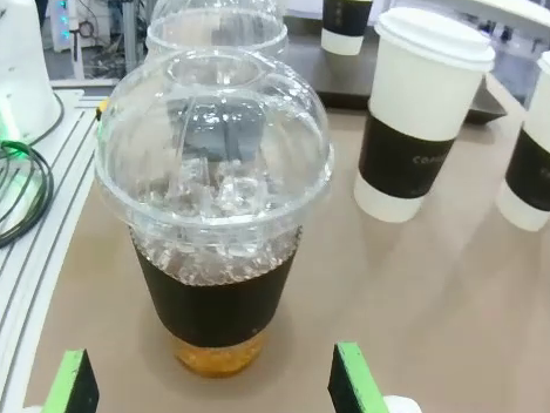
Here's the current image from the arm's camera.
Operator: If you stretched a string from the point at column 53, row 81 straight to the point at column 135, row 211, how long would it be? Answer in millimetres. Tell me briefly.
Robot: They're about 2554 millimetres apart.
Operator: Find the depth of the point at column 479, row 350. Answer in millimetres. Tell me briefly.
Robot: Close to 268 millimetres.
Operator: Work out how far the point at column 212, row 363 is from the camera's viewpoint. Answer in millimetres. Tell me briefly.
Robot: The camera is 221 millimetres from the point at column 212, row 363.
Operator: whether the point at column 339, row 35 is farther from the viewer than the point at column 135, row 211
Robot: Yes
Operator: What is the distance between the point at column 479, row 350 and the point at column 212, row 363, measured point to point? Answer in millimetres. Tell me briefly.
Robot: About 188 millimetres apart.
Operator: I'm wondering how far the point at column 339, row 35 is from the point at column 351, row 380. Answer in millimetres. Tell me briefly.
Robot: Just about 573 millimetres.
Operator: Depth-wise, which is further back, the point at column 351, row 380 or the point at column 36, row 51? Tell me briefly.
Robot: Looks like the point at column 36, row 51.
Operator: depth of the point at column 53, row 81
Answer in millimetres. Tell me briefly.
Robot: 2217 millimetres from the camera.
